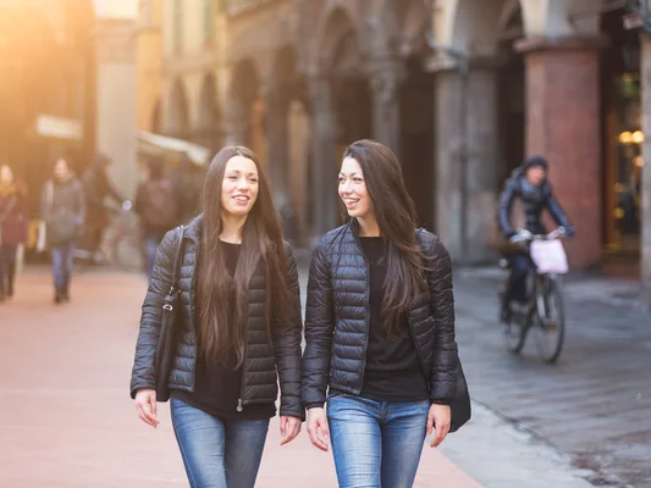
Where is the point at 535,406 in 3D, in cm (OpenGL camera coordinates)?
(124, -96, -926)

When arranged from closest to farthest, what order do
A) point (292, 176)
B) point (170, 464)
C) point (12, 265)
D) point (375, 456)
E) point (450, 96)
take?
point (375, 456) < point (170, 464) < point (12, 265) < point (450, 96) < point (292, 176)

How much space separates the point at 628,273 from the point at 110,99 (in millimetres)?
9154

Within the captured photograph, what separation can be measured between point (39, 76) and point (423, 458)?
19591 millimetres

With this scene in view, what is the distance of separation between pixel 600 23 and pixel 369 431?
1823 cm

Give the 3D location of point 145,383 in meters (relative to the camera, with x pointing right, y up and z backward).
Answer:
(-0.51, -0.40, -4.50)

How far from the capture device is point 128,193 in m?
25.9

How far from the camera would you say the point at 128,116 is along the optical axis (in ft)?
85.4

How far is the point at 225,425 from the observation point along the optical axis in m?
4.53

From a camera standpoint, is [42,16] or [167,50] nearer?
[42,16]

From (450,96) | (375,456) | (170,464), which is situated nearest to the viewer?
(375,456)

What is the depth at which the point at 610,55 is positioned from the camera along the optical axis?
24.9 m

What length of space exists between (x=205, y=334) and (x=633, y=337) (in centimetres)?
955

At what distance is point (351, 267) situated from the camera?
177 inches

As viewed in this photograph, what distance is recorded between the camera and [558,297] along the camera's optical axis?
11341 millimetres

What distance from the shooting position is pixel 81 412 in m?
8.59

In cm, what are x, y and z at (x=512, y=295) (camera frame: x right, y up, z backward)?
(142, -40, -1198)

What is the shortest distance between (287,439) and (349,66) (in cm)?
2886

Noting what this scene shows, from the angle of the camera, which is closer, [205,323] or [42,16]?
[205,323]

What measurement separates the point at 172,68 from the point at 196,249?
141 ft

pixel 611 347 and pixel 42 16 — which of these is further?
pixel 42 16

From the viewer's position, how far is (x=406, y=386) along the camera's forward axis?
4446mm

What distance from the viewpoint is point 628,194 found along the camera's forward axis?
97.5ft
